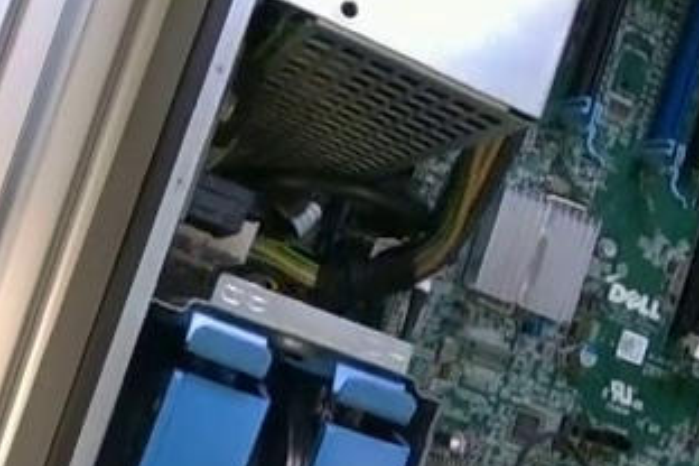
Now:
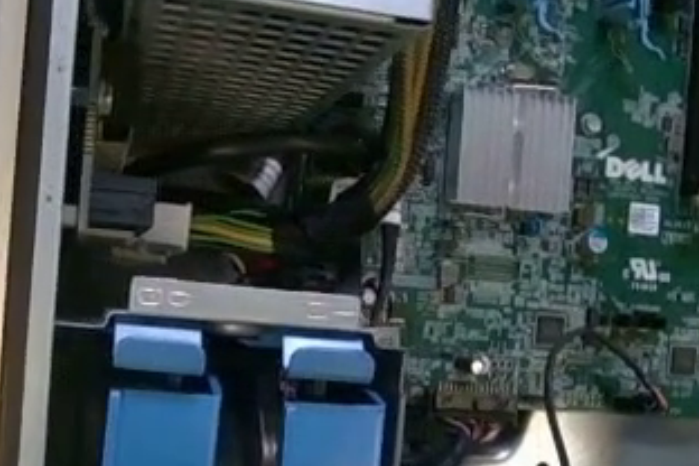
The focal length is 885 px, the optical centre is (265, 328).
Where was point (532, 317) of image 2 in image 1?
[513, 410]
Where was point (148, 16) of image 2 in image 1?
[289, 46]
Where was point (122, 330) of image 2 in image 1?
[198, 318]
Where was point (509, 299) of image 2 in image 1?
[497, 389]
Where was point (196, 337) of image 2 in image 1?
[263, 342]
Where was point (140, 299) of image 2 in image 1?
[222, 294]
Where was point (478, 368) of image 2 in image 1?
[455, 445]
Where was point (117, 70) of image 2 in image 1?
[243, 86]
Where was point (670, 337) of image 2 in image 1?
[630, 461]
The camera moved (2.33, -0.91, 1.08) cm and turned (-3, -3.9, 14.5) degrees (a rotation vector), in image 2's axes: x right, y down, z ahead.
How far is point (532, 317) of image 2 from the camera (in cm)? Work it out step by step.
In image 1: (513, 410)
Lens distortion: small
Without the rotation = (513, 410) rotated by (3, 3.9, -14.5) degrees = (585, 292)
Parallax in x = 585 - 532 = 53 px
Pixels from centre = 585 - 265 = 320 px
Depth = (focal length · move right - pixels from centre · move ahead) / parallax = (885 · 2.33 - 320 · 1.08) / 53 = (2062.05 - 345.6) / 53 = 1716.45 / 53 = 32.4 cm
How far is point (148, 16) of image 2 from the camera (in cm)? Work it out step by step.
In image 1: (289, 46)
Lens distortion: small
Without the rotation = (289, 46) rotated by (3, 3.9, -14.5) degrees = (271, -11)
Parallax in x = 271 - 148 = 123 px
Pixels from centre = 271 - 265 = 6 px
Depth = (focal length · move right - pixels from centre · move ahead) / parallax = (885 · 2.33 - 6 · 1.08) / 123 = (2062.05 - 6.48) / 123 = 2055.57 / 123 = 16.7 cm
